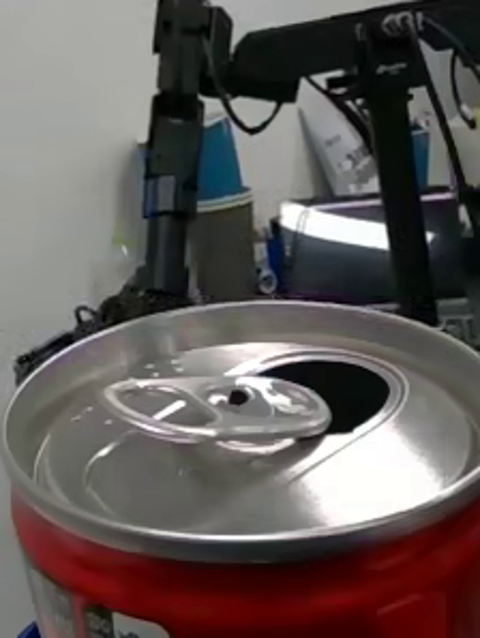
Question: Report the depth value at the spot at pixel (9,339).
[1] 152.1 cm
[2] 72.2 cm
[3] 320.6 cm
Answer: 1

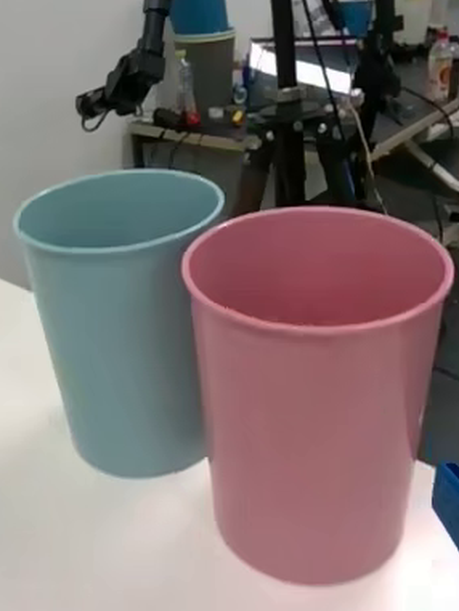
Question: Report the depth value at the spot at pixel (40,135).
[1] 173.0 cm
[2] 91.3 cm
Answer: 1

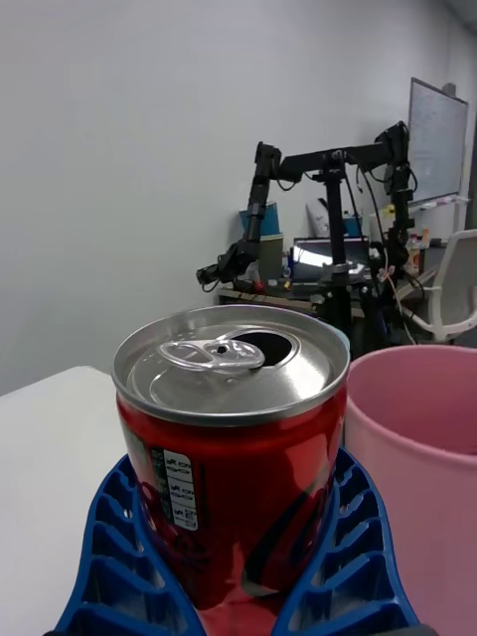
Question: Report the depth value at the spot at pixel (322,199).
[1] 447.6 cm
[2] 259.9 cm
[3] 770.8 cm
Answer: 2

